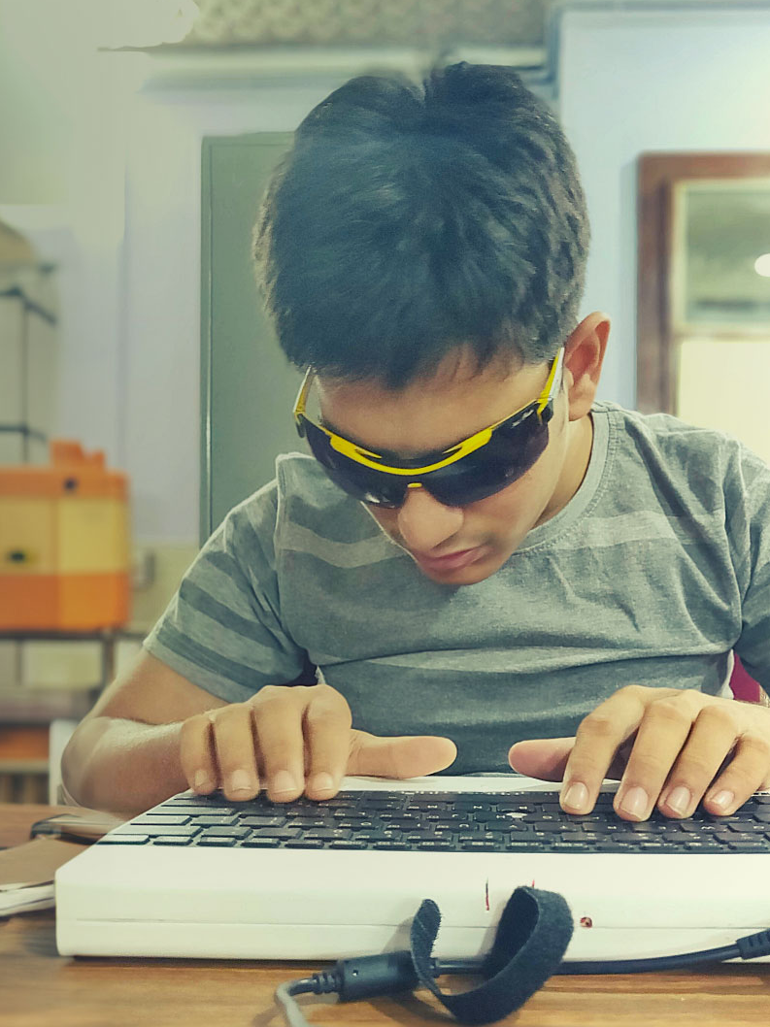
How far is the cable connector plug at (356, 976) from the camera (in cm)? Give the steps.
Edge pixels: (306, 988), (415, 969)
Physical size ~ 3.6 cm
Apparent size = sqrt((415 - 306)**2 + (988 - 969)**2) = 111 px
Focal length ~ 1060 px
Depth = focal length * physical size / apparent size = 1060 * 3.6 / 111 = 34.4 cm
